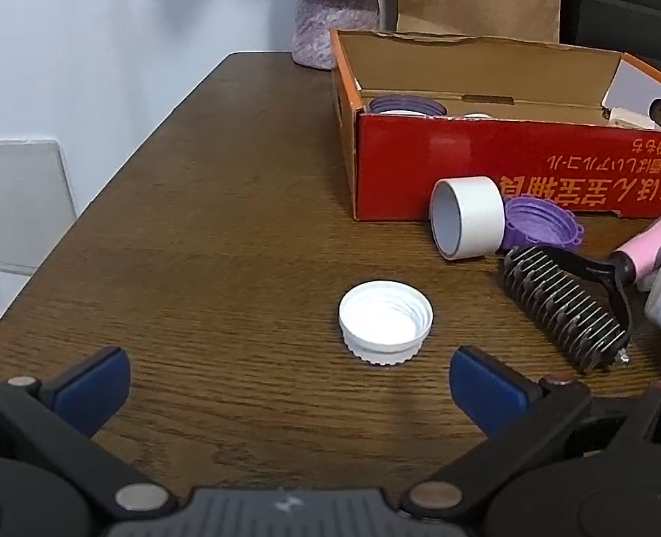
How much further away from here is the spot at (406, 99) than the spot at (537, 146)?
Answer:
16.4cm behind.
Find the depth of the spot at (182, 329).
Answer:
Maybe 23.3cm.
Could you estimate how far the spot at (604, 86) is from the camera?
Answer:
Close to 47.3cm.
